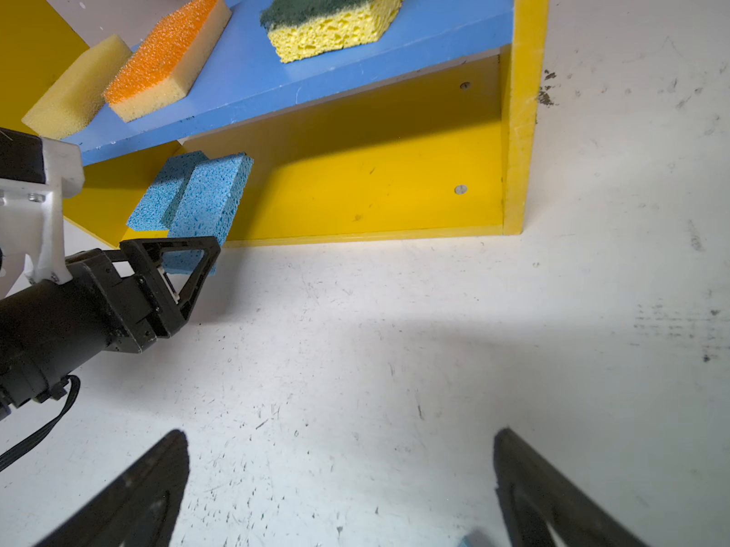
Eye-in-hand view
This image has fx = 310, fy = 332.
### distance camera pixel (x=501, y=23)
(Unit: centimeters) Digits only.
12.8

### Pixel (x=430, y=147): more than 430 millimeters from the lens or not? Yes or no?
No.

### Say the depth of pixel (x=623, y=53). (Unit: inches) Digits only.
11.2

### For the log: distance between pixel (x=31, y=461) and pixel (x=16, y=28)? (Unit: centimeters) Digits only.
44.2

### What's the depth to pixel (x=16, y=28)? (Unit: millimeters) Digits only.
312

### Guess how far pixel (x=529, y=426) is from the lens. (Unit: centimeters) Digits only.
18.3

